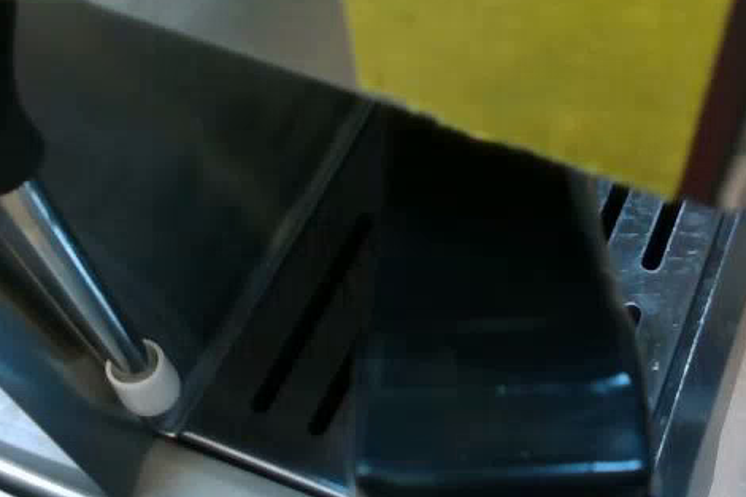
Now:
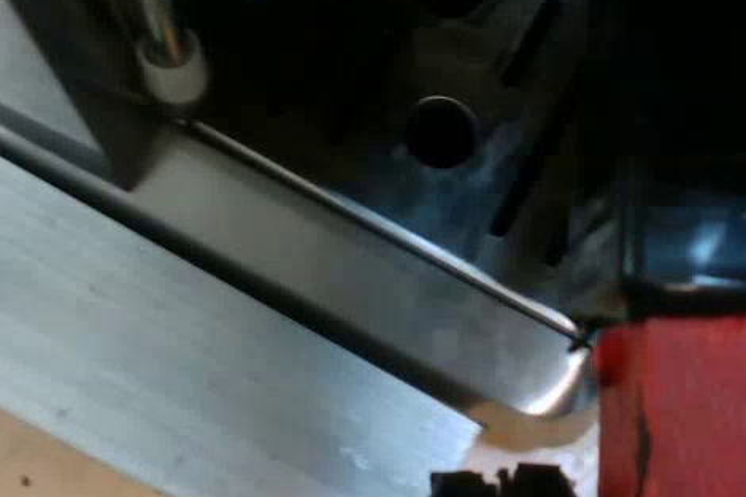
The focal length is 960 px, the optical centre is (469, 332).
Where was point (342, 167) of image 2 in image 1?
[331, 456]
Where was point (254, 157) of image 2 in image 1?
[245, 459]
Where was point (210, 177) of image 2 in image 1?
[203, 484]
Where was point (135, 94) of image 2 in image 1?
[122, 413]
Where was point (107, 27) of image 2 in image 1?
[73, 350]
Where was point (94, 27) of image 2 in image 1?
[57, 351]
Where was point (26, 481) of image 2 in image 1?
out of view
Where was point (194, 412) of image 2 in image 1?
out of view
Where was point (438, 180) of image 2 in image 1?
hidden
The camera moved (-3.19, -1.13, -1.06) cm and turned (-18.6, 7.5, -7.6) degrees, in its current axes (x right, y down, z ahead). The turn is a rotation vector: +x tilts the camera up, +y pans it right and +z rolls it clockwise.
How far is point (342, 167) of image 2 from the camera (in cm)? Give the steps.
Same point in image 1: (331, 456)
Lens distortion: small
Corrected for the turn = (331, 456) rotated by (18.6, -7.5, 7.6) degrees = (201, 112)
Shift in x = 201 - 342 = -141 px
Pixels from centre = 201 - 469 = -268 px
Depth = (focal length * move right - pixels from centre * move ahead) / shift = (960 * (-3.19) - (-268) * (-1.06)) / (-141) = (-3062.4 - 284.08) / (-141) = -3346.48 / (-141) = 23.7 cm
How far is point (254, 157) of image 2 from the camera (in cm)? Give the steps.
Same point in image 1: (245, 459)
Lens distortion: small
Corrected for the turn = (245, 459) rotated by (18.6, -7.5, 7.6) degrees = (108, 102)
Shift in x = 108 - 254 = -146 px
Pixels from centre = 108 - 469 = -361 px
Depth = (focal length * move right - pixels from centre * move ahead) / shift = (960 * (-3.19) - (-361) * (-1.06)) / (-146) = (-3062.4 - 382.66) / (-146) = -3445.06 / (-146) = 23.6 cm
